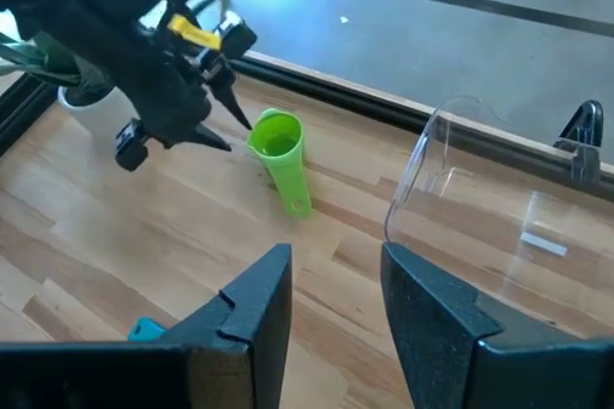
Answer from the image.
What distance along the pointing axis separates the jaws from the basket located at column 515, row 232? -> 0.263 m in the pointing direction.
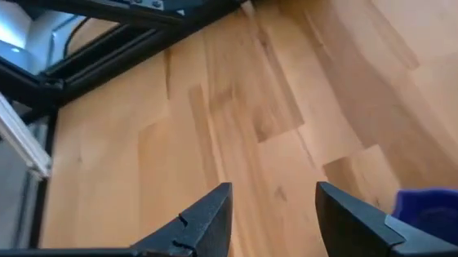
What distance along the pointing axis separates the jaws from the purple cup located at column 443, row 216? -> 0.037 m in the pointing direction.
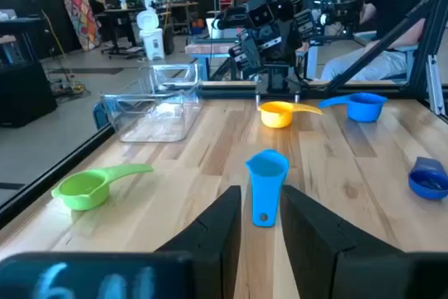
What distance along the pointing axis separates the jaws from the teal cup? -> 0.288 m in the pointing direction.
